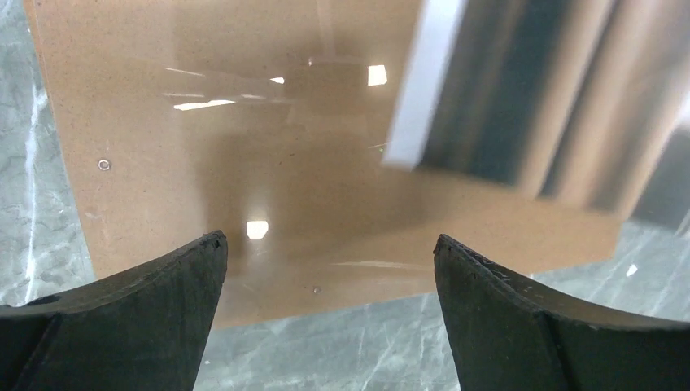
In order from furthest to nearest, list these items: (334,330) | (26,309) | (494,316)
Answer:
(334,330), (494,316), (26,309)

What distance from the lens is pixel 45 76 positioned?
0.131 metres

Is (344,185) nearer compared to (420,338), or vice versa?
(344,185)

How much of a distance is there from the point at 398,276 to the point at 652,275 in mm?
216

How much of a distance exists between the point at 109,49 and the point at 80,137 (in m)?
0.037

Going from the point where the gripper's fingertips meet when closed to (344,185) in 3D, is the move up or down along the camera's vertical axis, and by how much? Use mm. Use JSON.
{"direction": "up", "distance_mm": 24}

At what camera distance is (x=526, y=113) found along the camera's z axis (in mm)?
188

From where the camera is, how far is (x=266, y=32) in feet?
0.477

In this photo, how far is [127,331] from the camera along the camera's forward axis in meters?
0.081

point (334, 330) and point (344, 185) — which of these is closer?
point (344, 185)

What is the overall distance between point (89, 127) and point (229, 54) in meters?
0.063

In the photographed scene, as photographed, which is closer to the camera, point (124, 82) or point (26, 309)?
point (26, 309)

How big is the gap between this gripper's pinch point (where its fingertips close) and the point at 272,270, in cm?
4.5

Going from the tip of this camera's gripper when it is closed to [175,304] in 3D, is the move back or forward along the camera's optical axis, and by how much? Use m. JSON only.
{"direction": "back", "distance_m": 0.046}

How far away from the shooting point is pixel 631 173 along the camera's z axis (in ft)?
0.731

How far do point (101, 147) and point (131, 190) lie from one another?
20 millimetres

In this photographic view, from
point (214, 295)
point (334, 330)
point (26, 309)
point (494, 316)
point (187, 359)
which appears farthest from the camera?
point (334, 330)

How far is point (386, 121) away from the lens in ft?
0.555

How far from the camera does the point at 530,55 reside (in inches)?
7.03

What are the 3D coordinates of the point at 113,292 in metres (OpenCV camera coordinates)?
(-0.054, 0.022, 0.082)

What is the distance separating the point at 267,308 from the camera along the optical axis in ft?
0.598

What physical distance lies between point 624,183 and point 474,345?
19.5 centimetres

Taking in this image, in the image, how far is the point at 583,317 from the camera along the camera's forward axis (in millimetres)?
66

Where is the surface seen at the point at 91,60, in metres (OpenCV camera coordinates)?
(-0.097, -0.052, 0.133)

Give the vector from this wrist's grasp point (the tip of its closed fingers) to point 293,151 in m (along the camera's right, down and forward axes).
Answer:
(-0.017, -0.039, 0.014)

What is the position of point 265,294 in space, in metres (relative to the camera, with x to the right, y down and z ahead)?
(-0.040, 0.049, 0.180)

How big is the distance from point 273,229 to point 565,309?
128 mm
